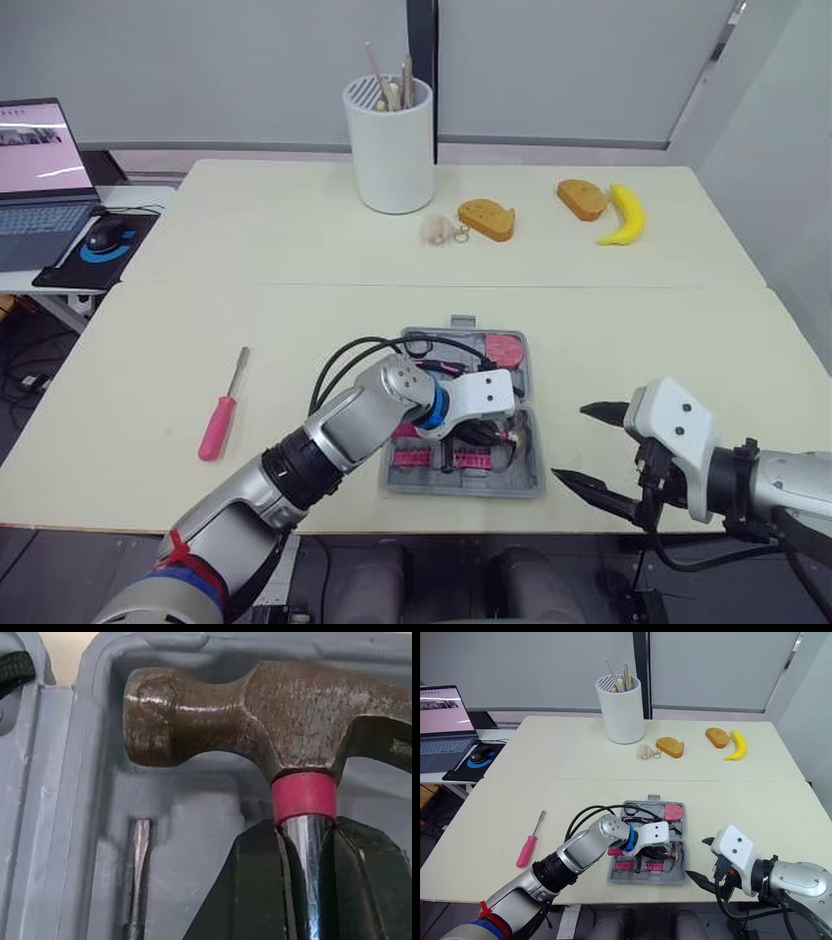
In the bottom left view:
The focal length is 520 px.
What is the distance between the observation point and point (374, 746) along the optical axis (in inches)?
4.01

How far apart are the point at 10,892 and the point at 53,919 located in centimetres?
1.2

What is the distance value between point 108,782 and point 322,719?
0.05 m

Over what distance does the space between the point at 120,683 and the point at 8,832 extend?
44mm

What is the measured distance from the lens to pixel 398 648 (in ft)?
0.41

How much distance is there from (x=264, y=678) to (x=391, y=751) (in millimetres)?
30

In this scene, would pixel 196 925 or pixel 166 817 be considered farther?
pixel 166 817

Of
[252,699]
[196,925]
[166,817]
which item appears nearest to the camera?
[196,925]

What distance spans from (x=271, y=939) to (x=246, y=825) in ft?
0.19

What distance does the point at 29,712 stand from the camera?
0.407ft

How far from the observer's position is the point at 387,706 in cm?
9.6

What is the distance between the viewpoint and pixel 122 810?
12.2 cm

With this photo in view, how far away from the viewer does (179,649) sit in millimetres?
128

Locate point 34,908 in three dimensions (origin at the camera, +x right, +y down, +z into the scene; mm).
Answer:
(-36, 26, 112)

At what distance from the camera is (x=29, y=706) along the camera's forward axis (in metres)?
0.12

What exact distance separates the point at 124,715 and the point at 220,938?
0.05 metres

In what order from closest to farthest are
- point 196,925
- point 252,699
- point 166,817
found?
point 196,925 → point 252,699 → point 166,817

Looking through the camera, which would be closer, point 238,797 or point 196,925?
point 196,925

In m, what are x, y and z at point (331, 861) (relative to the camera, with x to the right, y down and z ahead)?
(0.022, 0.013, 0.087)

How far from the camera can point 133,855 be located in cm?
11.8

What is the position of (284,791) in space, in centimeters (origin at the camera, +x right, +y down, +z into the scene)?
(1.5, 0.1, 9.5)

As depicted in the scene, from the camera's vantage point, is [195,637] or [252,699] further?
[195,637]

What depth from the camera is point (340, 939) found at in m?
0.08
